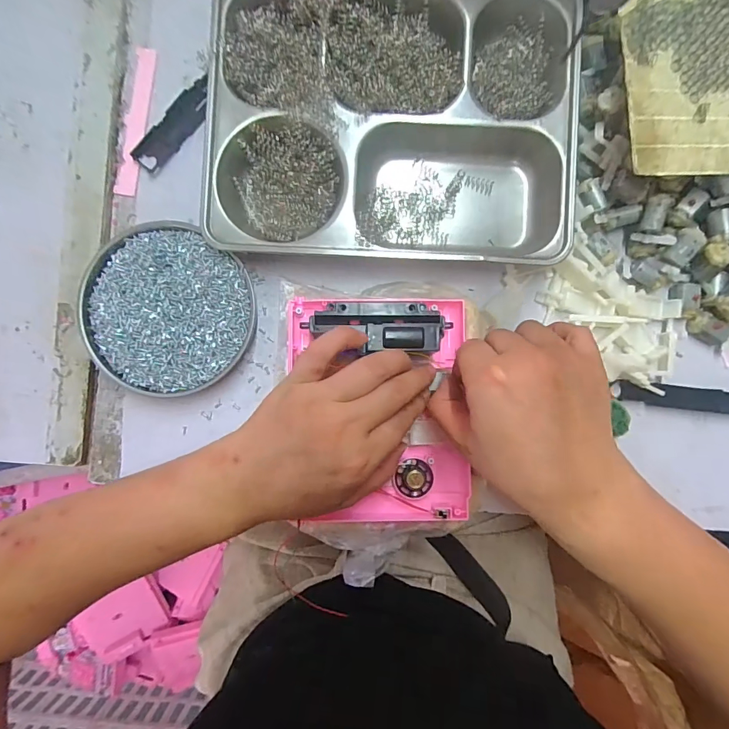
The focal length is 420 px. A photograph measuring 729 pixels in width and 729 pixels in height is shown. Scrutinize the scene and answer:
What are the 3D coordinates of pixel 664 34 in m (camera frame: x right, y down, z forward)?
(0.205, -0.225, 0.286)

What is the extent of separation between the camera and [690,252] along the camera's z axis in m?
0.317

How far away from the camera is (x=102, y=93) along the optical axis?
0.346m

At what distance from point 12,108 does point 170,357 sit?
0.820 feet

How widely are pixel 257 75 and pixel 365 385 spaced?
256mm

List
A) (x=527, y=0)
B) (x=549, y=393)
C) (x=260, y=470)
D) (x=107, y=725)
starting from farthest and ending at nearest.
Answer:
1. (x=107, y=725)
2. (x=527, y=0)
3. (x=260, y=470)
4. (x=549, y=393)

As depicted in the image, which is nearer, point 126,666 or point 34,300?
point 34,300

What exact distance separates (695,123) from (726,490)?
0.938 feet

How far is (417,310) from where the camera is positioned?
0.311 m

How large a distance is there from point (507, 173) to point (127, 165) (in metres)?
0.315

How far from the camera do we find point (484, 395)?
22.3 centimetres

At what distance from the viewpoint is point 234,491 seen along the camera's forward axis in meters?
0.246

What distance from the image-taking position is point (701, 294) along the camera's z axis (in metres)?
0.337

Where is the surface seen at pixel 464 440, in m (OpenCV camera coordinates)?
(0.059, 0.045, 0.248)

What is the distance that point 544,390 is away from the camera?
216 millimetres

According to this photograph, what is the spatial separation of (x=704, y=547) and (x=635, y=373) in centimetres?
14.2

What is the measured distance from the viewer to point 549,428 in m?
0.213

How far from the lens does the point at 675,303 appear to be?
336mm

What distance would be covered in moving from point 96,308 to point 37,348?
64 mm

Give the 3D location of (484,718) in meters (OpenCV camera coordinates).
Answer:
(0.103, 0.305, 0.362)

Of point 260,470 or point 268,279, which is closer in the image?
point 260,470

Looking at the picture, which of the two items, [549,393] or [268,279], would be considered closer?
[549,393]

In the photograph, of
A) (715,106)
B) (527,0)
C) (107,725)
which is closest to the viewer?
(715,106)
